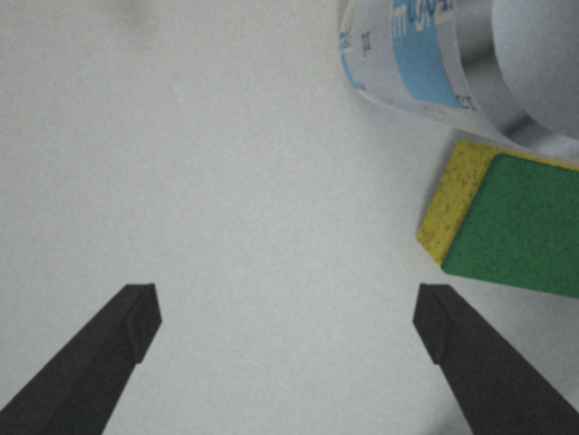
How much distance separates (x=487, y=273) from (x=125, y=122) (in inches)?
8.52

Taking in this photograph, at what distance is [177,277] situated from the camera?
0.715 ft

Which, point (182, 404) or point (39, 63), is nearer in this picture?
point (39, 63)

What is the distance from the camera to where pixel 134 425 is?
0.28 m

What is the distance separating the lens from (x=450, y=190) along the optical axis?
182 millimetres

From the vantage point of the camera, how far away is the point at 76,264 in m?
0.21

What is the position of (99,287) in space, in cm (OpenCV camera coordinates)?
(-13.3, 4.9, 21.9)

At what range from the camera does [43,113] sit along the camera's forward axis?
0.560ft

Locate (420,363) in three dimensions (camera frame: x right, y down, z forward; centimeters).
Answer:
(10.5, 11.7, 26.0)

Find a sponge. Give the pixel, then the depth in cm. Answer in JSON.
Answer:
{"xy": [516, 221], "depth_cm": 16.3}

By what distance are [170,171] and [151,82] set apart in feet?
0.16

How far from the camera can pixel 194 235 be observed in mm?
205

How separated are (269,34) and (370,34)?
0.236 feet

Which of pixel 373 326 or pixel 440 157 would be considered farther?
pixel 373 326

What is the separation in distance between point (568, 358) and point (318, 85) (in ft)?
0.96

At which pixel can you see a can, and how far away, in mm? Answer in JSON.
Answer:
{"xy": [483, 54], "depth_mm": 57}

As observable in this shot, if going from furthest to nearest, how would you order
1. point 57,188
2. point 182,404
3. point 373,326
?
1. point 182,404
2. point 373,326
3. point 57,188

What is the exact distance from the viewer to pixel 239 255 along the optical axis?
21.2 cm

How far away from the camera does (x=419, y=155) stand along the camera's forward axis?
188 millimetres
